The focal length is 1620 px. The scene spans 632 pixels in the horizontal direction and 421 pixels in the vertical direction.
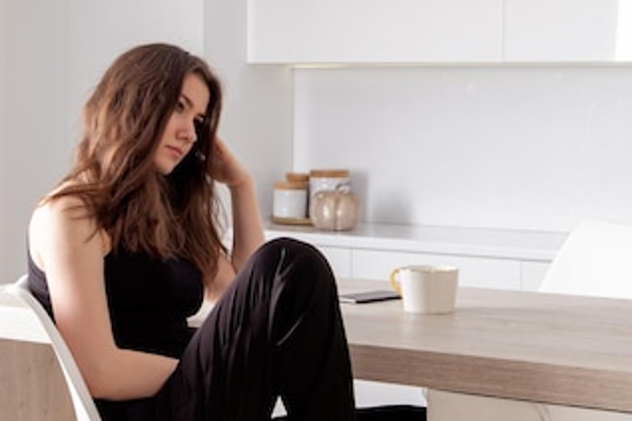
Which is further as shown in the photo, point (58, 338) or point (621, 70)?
point (621, 70)

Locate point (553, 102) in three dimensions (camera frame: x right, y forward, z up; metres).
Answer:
(0.74, 5.15, 0.34)

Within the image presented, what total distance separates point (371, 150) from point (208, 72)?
2603mm

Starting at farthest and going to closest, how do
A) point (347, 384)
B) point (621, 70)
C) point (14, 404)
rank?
point (621, 70)
point (14, 404)
point (347, 384)

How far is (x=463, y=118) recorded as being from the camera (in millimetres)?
5304

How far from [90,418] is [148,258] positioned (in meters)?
0.36

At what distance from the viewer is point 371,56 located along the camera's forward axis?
16.6 ft

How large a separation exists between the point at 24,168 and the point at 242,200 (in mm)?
2499

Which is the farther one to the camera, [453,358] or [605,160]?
[605,160]

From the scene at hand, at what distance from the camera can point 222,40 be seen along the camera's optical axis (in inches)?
204

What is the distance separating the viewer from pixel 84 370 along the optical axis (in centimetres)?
263

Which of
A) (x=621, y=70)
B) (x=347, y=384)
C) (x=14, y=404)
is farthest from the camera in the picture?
(x=621, y=70)

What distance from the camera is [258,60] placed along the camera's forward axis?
5.30 metres

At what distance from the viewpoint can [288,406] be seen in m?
2.50

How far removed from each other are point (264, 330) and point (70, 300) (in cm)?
35

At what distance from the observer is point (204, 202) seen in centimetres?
306

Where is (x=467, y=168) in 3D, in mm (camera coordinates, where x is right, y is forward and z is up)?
(490, 5306, 136)

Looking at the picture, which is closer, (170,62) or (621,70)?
(170,62)

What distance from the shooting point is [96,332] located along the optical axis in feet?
8.58

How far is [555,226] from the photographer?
5.15 meters

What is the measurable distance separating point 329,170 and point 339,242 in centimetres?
45

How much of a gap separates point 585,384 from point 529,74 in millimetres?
2793

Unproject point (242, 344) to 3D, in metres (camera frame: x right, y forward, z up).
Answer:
(-0.11, 2.48, -0.20)
